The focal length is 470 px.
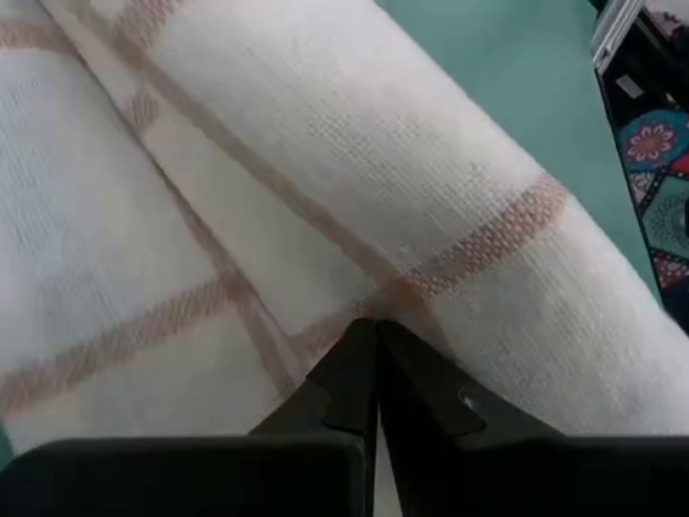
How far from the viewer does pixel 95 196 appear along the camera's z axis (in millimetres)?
106

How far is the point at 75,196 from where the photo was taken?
104 millimetres

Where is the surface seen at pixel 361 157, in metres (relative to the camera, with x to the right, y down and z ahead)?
(0.003, -0.019, 0.089)

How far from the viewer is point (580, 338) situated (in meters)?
0.088

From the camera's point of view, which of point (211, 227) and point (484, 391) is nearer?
point (484, 391)

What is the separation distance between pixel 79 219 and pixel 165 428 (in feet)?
0.169

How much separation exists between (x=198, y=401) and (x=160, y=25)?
0.268ft

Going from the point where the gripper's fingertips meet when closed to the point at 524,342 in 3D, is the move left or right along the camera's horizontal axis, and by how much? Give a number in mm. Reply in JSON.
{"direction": "right", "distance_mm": 27}

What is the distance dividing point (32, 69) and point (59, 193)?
3.0 cm

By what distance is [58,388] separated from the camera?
99 millimetres

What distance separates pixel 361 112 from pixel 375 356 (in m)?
0.046

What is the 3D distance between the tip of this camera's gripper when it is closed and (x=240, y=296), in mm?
35

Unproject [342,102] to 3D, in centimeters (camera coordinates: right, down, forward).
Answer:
(-0.1, -3.0, 9.0)

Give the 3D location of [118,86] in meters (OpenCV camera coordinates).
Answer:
(-0.052, -0.040, 0.106)

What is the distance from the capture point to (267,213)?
105mm

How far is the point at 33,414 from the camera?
9.8 centimetres

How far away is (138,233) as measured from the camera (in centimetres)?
10.8

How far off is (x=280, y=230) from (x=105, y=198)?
42mm

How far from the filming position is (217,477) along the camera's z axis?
0.035 metres

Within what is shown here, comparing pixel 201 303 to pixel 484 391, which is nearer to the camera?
pixel 484 391

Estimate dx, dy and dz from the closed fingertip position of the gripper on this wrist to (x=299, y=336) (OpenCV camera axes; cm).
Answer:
(-1.8, -0.1, 0.2)

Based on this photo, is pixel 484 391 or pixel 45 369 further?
pixel 45 369

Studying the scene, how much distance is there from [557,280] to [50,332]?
106mm

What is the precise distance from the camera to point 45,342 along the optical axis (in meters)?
0.099
